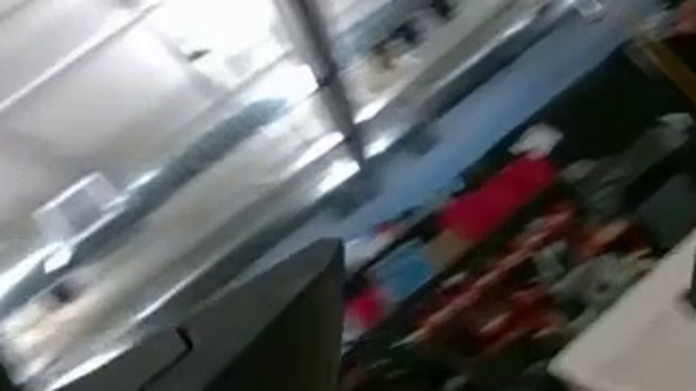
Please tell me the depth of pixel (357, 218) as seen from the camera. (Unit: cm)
It's about 538.5 cm away.

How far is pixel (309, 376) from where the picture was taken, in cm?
Close to 9.1 cm.

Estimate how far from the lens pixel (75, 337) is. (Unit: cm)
Its depth is about 493.0 cm.

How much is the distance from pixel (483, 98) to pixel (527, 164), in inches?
I'd say 107.3 in.

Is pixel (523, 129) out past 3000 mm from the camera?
Yes.

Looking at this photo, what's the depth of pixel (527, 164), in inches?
Looks like 104.8 in.

